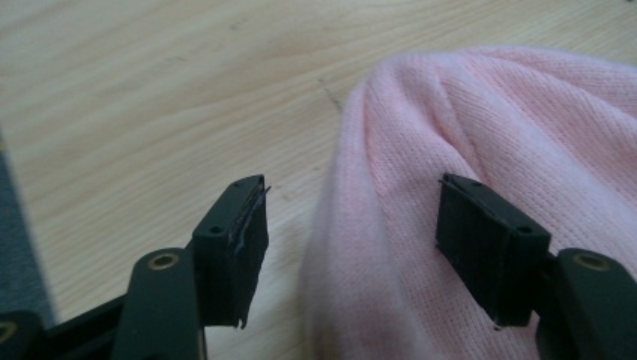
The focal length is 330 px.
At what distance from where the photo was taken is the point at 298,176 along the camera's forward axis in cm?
14.7

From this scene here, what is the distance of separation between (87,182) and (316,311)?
12.1 centimetres

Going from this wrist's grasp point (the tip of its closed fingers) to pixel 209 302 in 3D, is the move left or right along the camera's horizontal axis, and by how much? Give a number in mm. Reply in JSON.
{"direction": "left", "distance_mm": 34}

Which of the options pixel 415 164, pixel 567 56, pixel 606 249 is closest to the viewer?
pixel 606 249

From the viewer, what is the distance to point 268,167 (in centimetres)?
14.9

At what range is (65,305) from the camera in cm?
13.5

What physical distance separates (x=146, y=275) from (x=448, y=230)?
8.1 centimetres

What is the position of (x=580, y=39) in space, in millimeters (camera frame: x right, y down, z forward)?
(130, -70, 160)

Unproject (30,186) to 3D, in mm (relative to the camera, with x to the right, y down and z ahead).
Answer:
(-136, 3, 153)

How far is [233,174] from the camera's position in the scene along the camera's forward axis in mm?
149

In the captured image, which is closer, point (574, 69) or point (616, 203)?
point (616, 203)

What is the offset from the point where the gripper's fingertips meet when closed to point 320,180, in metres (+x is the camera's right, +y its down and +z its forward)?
(-0.009, -0.007, 0.032)

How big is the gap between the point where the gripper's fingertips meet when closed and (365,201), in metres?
0.024

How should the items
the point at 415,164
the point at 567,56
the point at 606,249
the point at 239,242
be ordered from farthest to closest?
the point at 567,56 > the point at 415,164 > the point at 606,249 > the point at 239,242

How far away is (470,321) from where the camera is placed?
9.9 cm

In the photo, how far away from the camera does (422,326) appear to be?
0.103 meters

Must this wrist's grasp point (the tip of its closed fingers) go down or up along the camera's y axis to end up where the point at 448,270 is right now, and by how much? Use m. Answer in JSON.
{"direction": "down", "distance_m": 0.023}

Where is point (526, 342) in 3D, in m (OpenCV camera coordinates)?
(0.061, 0.048, 0.094)

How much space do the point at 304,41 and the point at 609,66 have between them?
0.143 m

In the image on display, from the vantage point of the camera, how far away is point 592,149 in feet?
0.441

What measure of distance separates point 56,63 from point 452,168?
0.206 m

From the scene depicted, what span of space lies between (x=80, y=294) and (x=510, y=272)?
0.522 ft

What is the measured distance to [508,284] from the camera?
73 millimetres

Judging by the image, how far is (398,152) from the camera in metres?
0.142

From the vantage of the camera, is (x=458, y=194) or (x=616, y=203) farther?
(x=616, y=203)

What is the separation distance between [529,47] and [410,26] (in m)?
0.058

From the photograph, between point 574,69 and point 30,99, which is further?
point 30,99
